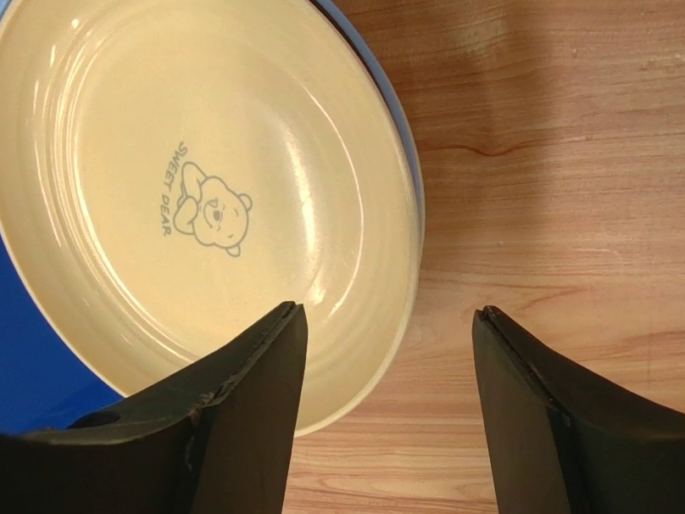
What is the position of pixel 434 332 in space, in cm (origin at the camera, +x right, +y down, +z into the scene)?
(4.3, 3.5, 25.2)

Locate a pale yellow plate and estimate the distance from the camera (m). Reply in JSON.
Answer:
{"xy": [106, 101], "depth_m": 0.239}

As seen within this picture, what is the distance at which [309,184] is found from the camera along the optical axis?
8.70 inches

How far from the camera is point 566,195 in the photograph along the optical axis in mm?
213

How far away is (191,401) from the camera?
8.6cm

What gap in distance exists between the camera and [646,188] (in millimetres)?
202

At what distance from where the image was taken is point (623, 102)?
19.5cm

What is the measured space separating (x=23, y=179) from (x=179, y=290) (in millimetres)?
83

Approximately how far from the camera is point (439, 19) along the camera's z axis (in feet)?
0.674

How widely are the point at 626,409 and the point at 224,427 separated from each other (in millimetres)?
59

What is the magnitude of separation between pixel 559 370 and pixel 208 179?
0.182 metres

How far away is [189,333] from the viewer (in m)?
0.271

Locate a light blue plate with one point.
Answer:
[406, 151]

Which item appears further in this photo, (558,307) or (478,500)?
(478,500)

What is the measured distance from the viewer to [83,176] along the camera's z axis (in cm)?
25.8

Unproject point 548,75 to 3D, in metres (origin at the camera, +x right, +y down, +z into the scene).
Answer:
(0.078, -0.069, 0.200)

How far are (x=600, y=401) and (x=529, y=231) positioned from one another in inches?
6.01

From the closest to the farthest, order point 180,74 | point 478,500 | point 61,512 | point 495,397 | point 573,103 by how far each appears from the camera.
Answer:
point 61,512
point 495,397
point 573,103
point 180,74
point 478,500

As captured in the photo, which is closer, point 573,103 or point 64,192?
point 573,103
